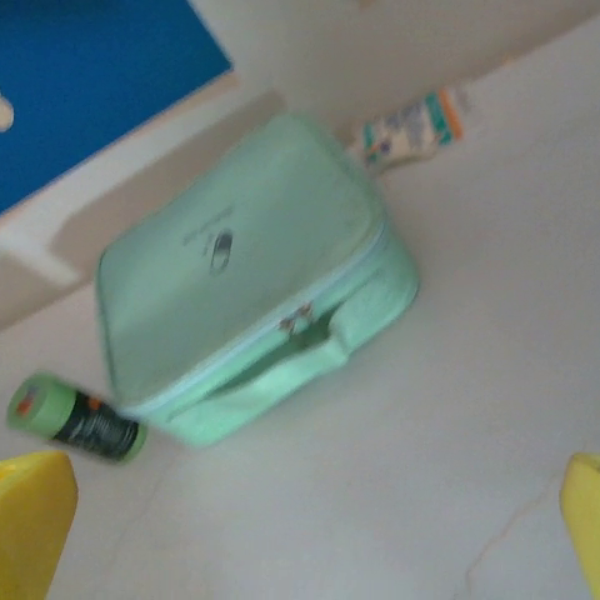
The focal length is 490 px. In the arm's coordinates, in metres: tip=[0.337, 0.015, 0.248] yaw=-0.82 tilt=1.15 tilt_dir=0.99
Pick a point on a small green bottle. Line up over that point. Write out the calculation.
Small green bottle: pixel (76, 421)
Where the gripper would land: (516, 592)
Gap right in the picture ≈ -0.301 m
Gap up in the picture ≈ 0.123 m
Picture right, in the arm's axes = (cos(yaw), sin(yaw)) = (cos(-0.82), sin(-0.82)) = (0.682, -0.731)
Picture up, in the arm's axes = (-sin(yaw), cos(yaw)) = (0.731, 0.682)
Move = gap right × picture right + gap up × picture up = -0.301 × (0.682, -0.731) + 0.123 × (0.731, 0.682) = (-0.115, 0.304) m
Target = tip + move = (0.337, 0.015) + (-0.115, 0.304) = (0.222, 0.319) m
Length of the move = √((-0.115)² + 0.304²) = 0.325 m
Lined up before the move (within 0.02 m)? 0.325 ≥ 0.02, so no
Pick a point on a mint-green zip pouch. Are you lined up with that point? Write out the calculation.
Mint-green zip pouch: pixel (245, 275)
Where the gripper would land: (516, 592)
Gap right in the picture ≈ -0.137 m
Gap up in the picture ≈ 0.206 m
Picture right, in the arm's axes = (cos(yaw), sin(yaw)) = (cos(-0.82), sin(-0.82)) = (0.682, -0.731)
Picture up, in the arm's axes = (-sin(yaw), cos(yaw)) = (0.731, 0.682)
Move = gap right × picture right + gap up × picture up = -0.137 × (0.682, -0.731) + 0.206 × (0.731, 0.682) = (0.057, 0.241) m
Target = tip + move = (0.337, 0.015) + (0.057, 0.241) = (0.394, 0.256) m
Length of the move = √(0.057² + 0.241²) = 0.248 m
Lined up (within 0.02 m)? 0.248 ≥ 0.02, so no
